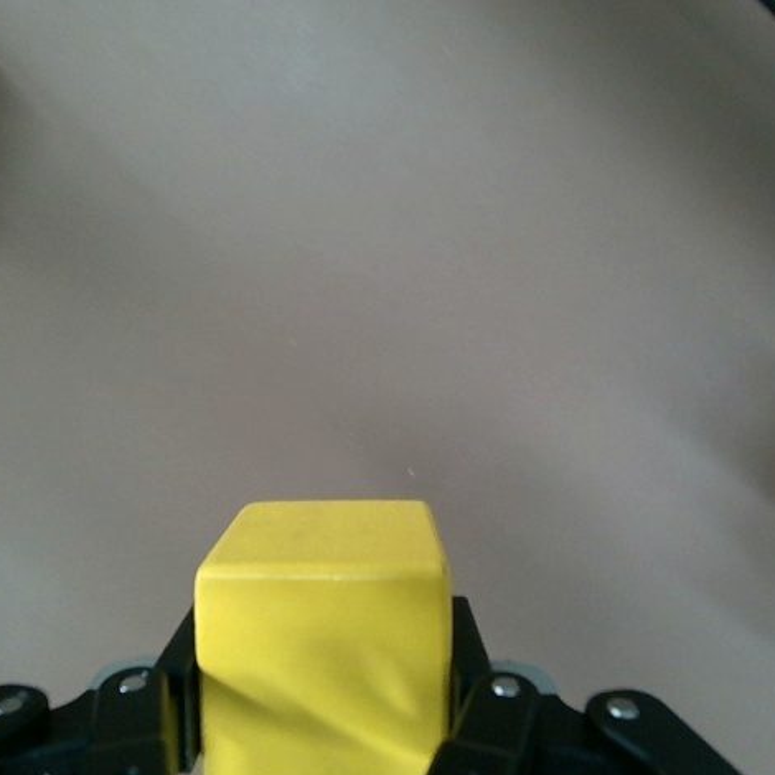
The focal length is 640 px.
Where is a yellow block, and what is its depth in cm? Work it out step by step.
Location: (327, 605)
Opposite edges: (197, 646), (449, 646)
Apparent span = 449 - 197 = 252 px
True span ≈ 5.1 cm
Depth = focal length · true span / apparent span = 640 · 5.1 / 252 = 13.0 cm
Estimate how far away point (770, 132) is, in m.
0.475
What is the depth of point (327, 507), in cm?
17.5
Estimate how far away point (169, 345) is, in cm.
54.3
